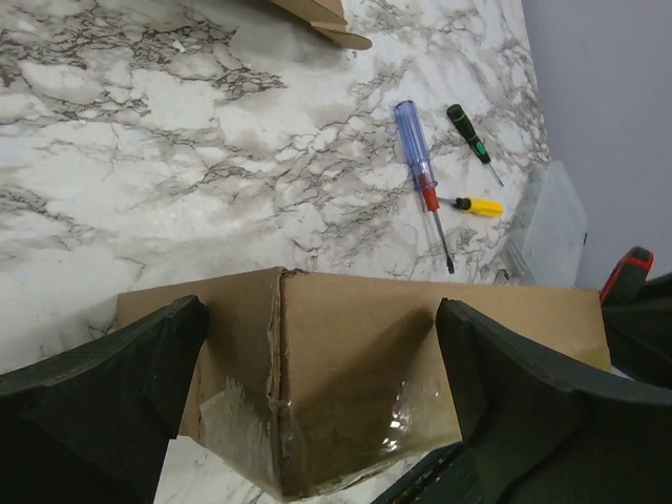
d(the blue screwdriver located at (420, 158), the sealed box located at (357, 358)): 35cm
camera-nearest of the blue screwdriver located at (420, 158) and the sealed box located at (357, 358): The sealed box
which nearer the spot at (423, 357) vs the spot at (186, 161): The spot at (423, 357)
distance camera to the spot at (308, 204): 35cm
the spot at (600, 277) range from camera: 72cm
